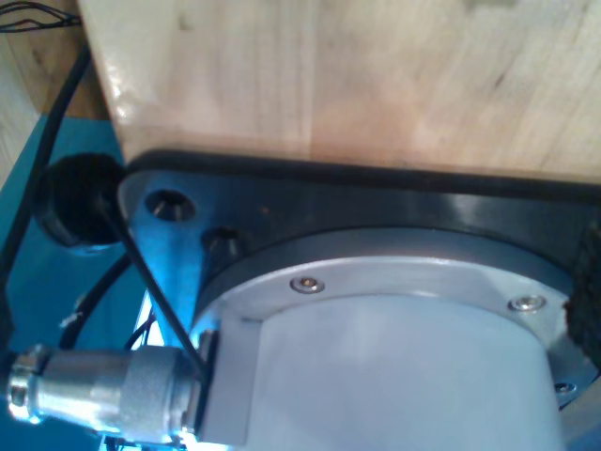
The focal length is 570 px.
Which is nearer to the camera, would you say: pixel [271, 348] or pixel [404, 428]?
Pixel [404, 428]

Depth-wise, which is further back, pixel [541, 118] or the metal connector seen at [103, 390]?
The metal connector seen at [103, 390]

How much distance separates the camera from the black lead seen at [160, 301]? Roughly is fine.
5 inches

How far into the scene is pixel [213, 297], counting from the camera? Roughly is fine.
6 inches

